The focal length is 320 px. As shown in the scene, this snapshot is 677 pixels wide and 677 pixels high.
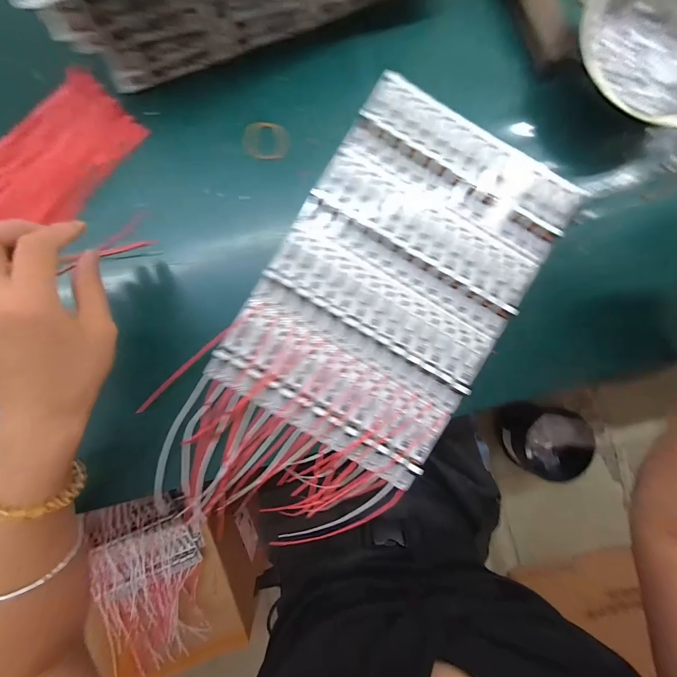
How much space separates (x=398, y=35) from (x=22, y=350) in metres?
0.415

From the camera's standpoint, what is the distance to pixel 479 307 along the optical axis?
0.909ft

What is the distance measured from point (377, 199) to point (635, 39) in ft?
0.849

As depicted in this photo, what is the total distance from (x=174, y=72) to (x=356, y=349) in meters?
0.279

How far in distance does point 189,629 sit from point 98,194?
0.352 metres

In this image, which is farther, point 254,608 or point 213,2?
point 254,608

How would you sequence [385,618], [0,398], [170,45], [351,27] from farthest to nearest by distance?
[351,27], [170,45], [385,618], [0,398]

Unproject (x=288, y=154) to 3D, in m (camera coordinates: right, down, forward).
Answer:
(-0.060, -0.221, 0.390)

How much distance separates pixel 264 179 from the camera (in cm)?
39.1

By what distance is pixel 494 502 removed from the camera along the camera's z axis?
43.3cm

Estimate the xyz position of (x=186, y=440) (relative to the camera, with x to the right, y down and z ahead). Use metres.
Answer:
(-0.125, 0.084, 0.267)

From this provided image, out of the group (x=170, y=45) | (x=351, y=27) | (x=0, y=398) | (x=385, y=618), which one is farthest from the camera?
(x=351, y=27)

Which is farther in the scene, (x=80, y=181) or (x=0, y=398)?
(x=80, y=181)

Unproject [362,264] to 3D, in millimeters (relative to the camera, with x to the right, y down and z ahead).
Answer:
(21, -64, 278)

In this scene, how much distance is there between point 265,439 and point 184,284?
21.4cm

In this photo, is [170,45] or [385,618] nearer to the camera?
[385,618]

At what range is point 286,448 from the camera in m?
0.276

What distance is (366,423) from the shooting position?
276 mm

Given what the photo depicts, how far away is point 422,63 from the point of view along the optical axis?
335 millimetres

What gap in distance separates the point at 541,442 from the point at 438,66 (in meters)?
0.933

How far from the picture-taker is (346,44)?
0.329m

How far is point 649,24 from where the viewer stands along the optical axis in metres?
0.274

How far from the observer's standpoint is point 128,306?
0.340 metres
